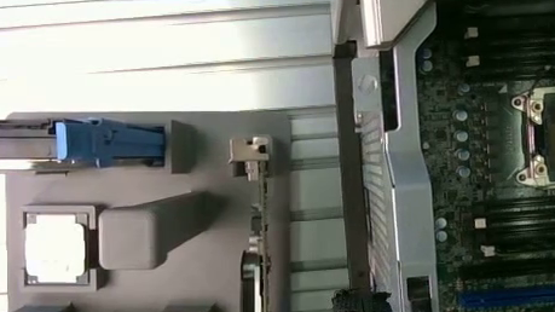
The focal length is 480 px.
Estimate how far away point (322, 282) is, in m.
0.373
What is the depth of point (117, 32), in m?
0.368
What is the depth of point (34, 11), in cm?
36.7
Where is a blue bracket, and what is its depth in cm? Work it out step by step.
Location: (98, 142)
Endpoints: (110, 120), (110, 166)
Apparent size = 166 - 120 = 46 px
Real size ≈ 2.4 cm
Distance from the camera = focal length · real size / apparent size = 480 · 2.4 / 46 = 25.0 cm
